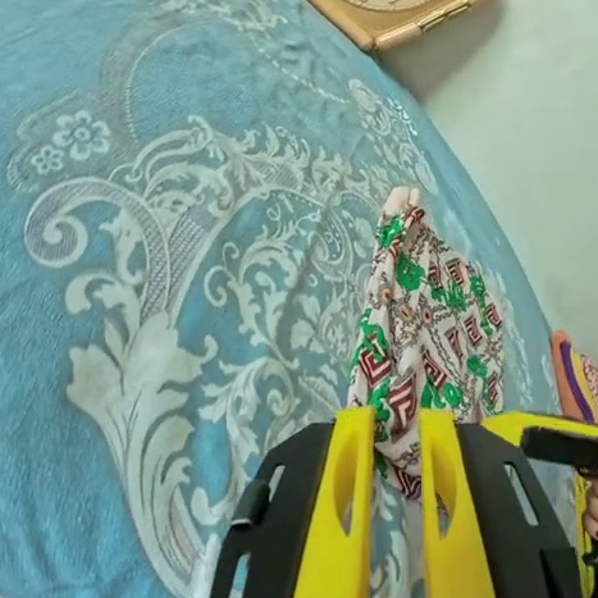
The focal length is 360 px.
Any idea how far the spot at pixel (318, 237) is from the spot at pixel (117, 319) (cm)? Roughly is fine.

25

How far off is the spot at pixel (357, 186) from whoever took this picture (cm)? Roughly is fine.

55

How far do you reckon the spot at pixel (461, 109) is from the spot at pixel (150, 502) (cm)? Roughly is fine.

129

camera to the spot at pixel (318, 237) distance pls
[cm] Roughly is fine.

41

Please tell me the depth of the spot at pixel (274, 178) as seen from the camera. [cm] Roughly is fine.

41

